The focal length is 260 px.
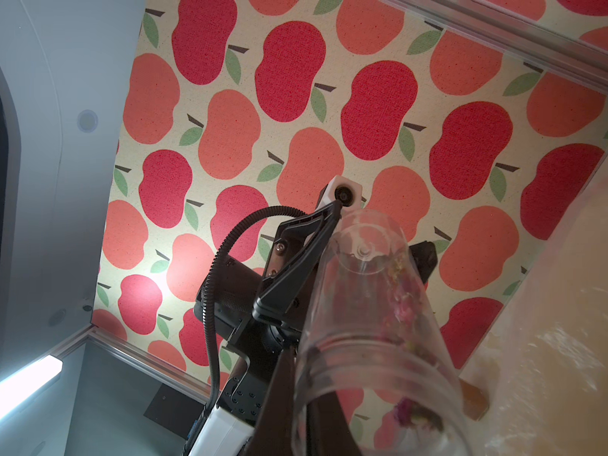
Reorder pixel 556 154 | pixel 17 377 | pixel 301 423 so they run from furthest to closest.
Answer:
pixel 17 377
pixel 556 154
pixel 301 423

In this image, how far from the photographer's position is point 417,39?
0.48 meters

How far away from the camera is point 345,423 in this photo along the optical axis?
66mm

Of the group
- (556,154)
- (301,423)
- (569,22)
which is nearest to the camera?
(301,423)

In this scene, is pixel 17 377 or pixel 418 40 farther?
pixel 17 377

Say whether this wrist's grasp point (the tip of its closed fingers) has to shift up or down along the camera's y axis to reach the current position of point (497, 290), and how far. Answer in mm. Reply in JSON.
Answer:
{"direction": "down", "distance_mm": 81}

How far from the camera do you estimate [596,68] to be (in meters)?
0.44

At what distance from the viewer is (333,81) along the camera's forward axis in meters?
0.52

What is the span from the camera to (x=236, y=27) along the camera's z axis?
52.1cm

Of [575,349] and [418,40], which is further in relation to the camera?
[418,40]

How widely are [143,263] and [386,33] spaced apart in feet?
2.55

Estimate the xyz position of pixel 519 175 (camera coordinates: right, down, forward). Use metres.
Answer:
(0.430, -0.098, 0.517)

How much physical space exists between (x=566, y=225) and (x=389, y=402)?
18.0 centimetres

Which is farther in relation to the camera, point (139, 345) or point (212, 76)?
point (139, 345)

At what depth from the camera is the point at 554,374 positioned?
150mm

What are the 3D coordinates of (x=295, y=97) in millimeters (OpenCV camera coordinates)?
(-19, -261, 537)

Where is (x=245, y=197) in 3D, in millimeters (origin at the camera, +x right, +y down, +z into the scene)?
(-140, -71, 605)

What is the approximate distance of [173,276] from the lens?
0.69 meters

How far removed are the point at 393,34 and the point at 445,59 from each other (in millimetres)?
108

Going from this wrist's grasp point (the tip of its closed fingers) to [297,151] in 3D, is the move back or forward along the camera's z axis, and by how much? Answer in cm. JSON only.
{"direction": "forward", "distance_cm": 46.6}

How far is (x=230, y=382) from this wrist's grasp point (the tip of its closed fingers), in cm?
17.5

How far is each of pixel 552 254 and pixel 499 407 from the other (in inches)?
3.76

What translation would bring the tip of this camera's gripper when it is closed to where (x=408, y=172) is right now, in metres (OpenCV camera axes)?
(0.222, -0.158, 0.446)

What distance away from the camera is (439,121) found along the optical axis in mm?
511

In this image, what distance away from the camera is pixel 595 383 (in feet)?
0.46

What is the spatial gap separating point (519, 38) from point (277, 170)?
1.616 feet

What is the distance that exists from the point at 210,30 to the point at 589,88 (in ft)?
2.42
